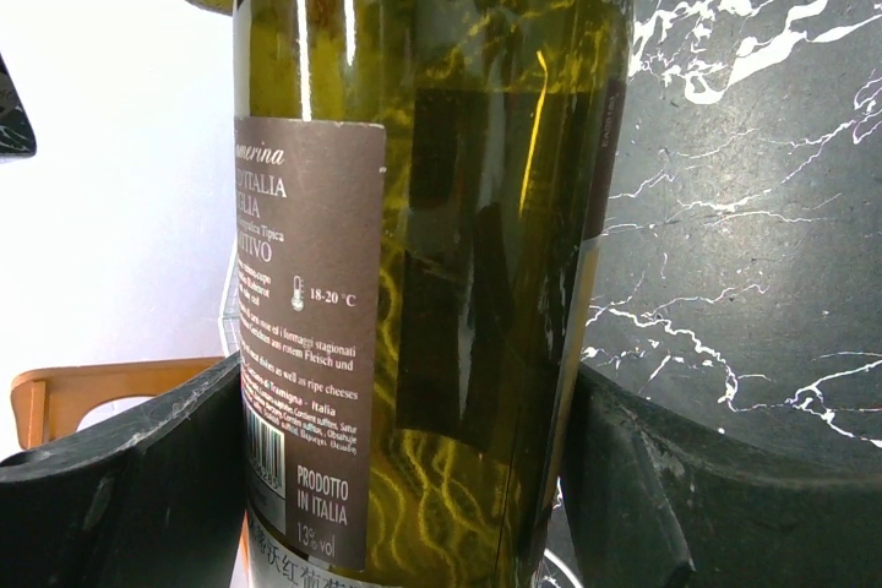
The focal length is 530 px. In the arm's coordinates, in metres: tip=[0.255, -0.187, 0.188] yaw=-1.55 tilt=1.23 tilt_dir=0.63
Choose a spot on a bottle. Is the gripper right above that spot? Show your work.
Bottle: pixel (429, 109)
Going straight down, the gripper lands at: (733, 338)
Gap right in the picture ≈ 0.061 m (as if seen from straight overhead; perspective puts the point's pixel left of the landing spot)
Gap up in the picture ≈ 0.047 m
Picture right, in the arm's axes = (cos(yaw), sin(yaw)) = (cos(-1.55), sin(-1.55)) = (0.021, -1.000)
Picture up, in the arm's axes = (-sin(yaw), cos(yaw)) = (1.000, 0.021)
Move = gap right · picture right + gap up · picture up = 0.061 · (0.021, -1.000) + 0.047 · (1.000, 0.021) = (0.048, -0.060) m
Goal = tip + move = (0.255, -0.187) + (0.048, -0.060) = (0.303, -0.247) m
Distance to move = √(0.048² + (-0.060)²) = 0.077 m
Lined up (within 0.02 m)? 0.077 ≥ 0.02, so no
